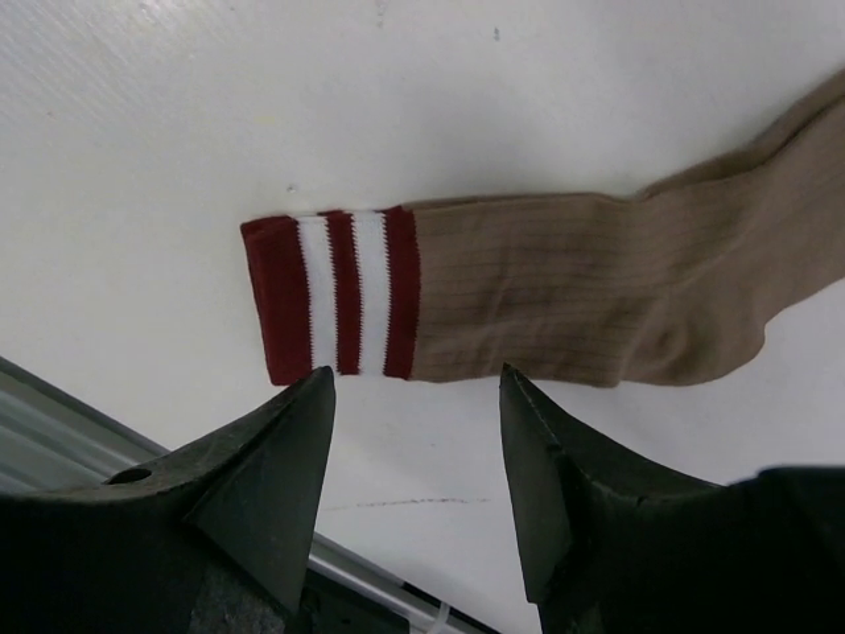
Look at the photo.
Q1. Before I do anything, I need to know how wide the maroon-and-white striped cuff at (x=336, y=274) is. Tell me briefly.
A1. My estimate is 2.3 in.

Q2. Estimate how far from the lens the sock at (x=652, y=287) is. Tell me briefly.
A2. Roughly 7.8 in.

